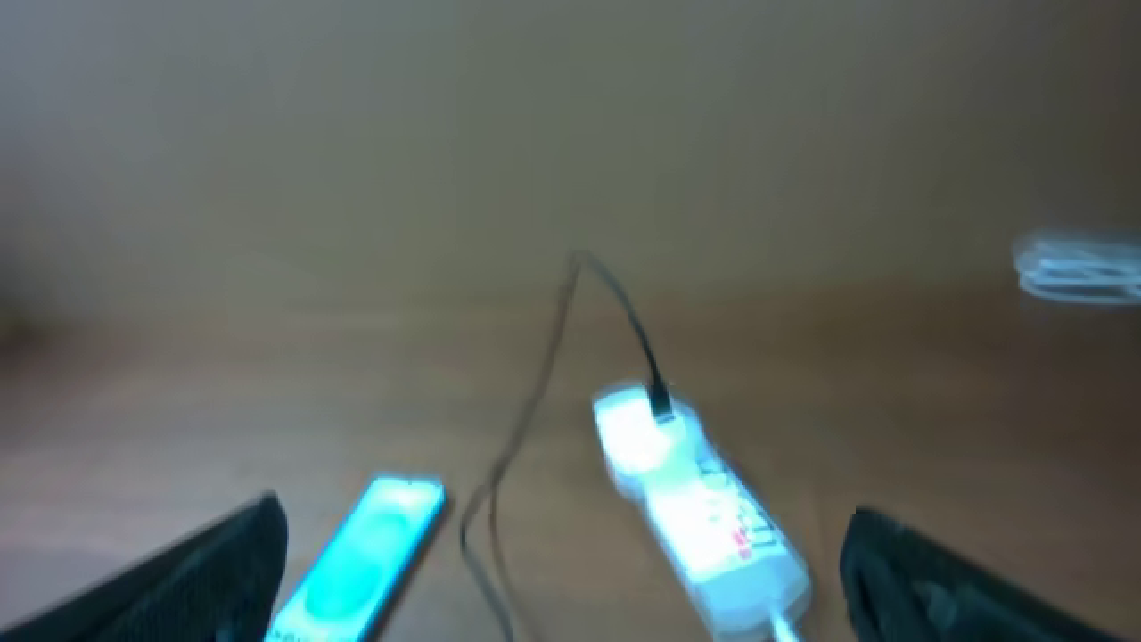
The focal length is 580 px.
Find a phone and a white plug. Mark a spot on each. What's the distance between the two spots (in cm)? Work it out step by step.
Phone: at (343, 598), depth ≈ 38.0 cm
White plug: at (738, 564), depth ≈ 33.7 cm
Gap in the image plane ≈ 25.2 cm
Depth gap = 38.0 - 33.7 = 4.3 cm
Total distance = √(gap in the image plane² + depth gap²) = √(25.2² + 4.3²) = 25.6 cm
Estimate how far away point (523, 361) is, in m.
0.601
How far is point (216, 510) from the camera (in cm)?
47.8
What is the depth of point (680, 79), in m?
0.562
